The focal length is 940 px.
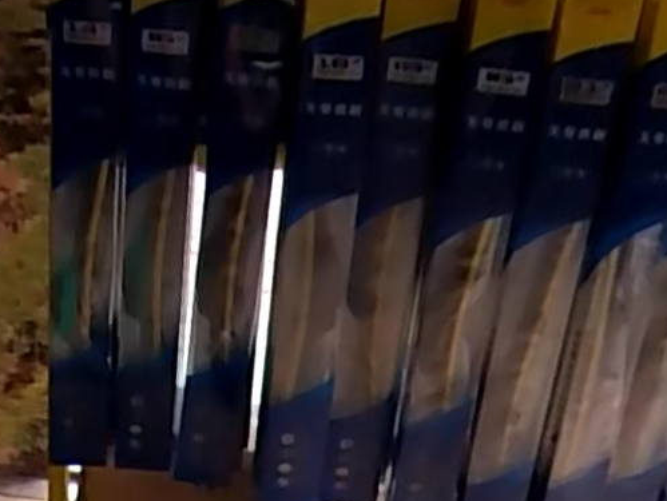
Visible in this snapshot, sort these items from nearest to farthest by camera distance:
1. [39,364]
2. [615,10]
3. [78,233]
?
[615,10]
[78,233]
[39,364]

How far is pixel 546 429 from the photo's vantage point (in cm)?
89.0

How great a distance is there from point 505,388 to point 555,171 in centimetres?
20.4

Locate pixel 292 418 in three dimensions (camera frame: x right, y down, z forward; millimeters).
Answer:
(-38, 154, 863)

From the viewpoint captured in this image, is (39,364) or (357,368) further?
(39,364)

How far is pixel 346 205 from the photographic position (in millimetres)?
790

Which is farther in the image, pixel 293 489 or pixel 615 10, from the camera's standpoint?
pixel 293 489

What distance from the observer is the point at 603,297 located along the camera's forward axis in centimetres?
84.8

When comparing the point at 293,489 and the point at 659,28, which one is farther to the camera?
the point at 293,489

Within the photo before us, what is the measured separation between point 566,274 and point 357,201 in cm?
19.1

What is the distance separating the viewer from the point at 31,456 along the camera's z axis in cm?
131.7

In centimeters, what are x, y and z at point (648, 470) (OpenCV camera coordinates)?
(29.7, 20.9, 92.4)

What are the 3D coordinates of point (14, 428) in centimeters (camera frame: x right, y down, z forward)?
(-44.9, 25.0, 129.7)

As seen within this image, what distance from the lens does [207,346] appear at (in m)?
0.927

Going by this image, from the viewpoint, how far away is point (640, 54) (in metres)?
0.761

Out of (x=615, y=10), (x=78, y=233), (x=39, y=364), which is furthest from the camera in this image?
(x=39, y=364)

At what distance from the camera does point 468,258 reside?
2.678ft

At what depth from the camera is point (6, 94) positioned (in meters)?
1.098

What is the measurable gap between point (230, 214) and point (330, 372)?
170 mm

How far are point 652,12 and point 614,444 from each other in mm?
397

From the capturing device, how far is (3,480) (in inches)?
50.99

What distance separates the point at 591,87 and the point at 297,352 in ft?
1.123

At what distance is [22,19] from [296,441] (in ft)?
1.890
